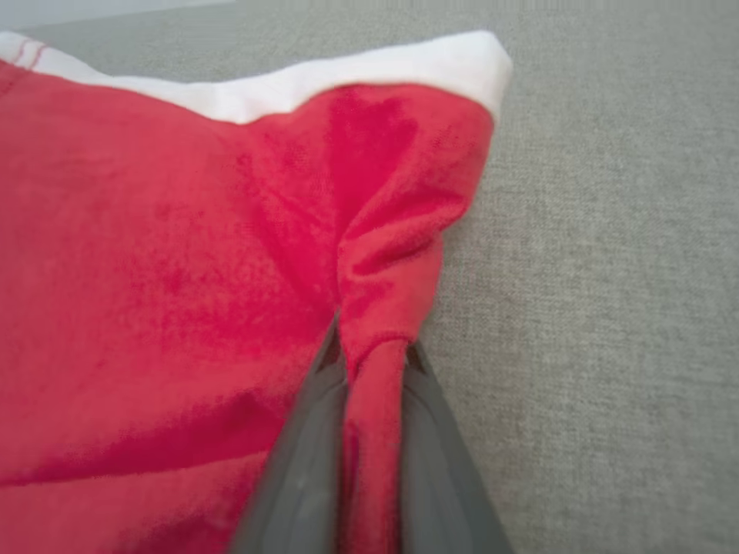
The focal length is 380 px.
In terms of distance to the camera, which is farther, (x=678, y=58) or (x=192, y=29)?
(x=192, y=29)

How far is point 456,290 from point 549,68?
0.388ft

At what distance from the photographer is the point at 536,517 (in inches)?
3.10

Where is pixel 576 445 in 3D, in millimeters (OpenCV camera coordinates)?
(50, 40, 85)

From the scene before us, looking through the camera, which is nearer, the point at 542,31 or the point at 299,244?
the point at 299,244

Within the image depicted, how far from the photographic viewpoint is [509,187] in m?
0.128

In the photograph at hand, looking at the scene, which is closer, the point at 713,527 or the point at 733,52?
the point at 713,527

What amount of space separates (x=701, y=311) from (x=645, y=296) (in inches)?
0.57

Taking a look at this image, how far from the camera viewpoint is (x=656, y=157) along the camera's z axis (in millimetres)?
126

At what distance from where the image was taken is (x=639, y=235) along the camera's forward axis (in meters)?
0.111

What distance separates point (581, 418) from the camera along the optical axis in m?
0.088

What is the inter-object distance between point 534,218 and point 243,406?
102 millimetres

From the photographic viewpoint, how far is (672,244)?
0.107m

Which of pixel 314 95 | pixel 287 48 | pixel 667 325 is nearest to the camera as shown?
pixel 667 325

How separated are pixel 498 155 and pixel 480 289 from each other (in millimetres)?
56

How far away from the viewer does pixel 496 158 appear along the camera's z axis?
13.6 centimetres

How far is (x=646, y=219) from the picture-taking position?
0.370 feet

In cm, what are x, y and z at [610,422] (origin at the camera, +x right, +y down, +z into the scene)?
(5.9, 3.5, 8.6)

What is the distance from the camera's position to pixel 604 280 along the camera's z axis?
0.105 m

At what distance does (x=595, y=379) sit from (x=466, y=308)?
37mm

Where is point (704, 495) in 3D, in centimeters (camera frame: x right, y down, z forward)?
(7.5, 4.9, 7.5)

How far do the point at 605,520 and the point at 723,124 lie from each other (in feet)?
0.472

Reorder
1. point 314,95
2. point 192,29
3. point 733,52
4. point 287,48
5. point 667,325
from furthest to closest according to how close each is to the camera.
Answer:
1. point 192,29
2. point 287,48
3. point 733,52
4. point 314,95
5. point 667,325
